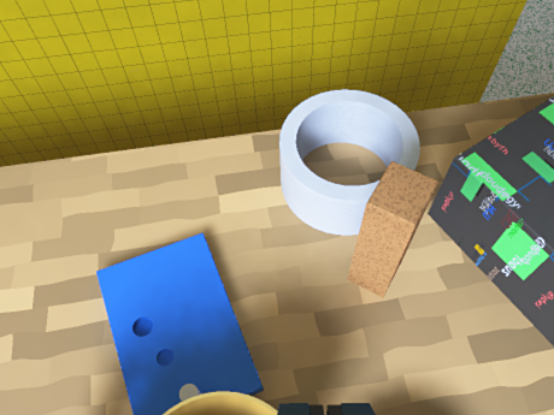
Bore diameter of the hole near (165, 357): 1 cm
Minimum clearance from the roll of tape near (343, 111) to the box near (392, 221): 1 cm
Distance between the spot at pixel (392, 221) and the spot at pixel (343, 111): 14 cm
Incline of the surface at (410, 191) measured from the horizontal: 0°
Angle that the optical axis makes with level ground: 58°
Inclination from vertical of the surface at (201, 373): 90°
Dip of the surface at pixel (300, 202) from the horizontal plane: 90°
